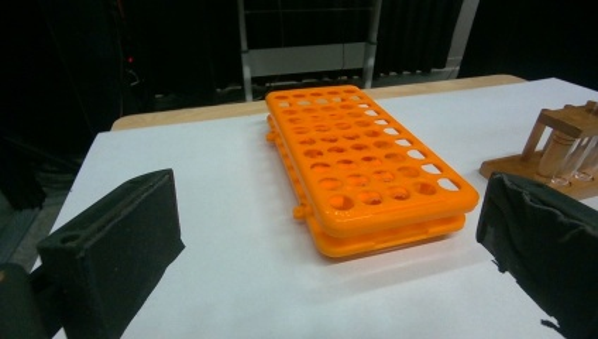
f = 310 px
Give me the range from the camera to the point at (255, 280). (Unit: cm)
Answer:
Approximately 22.2 cm.
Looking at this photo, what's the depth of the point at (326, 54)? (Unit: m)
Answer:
About 1.814 m from the camera.
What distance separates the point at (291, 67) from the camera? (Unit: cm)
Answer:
The point at (291, 67) sits about 179.9 cm away.
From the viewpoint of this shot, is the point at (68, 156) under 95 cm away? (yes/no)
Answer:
No
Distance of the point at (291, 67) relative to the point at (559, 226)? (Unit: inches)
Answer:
roughly 72.6 in
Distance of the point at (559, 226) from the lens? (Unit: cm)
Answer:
Looks like 6.2 cm.
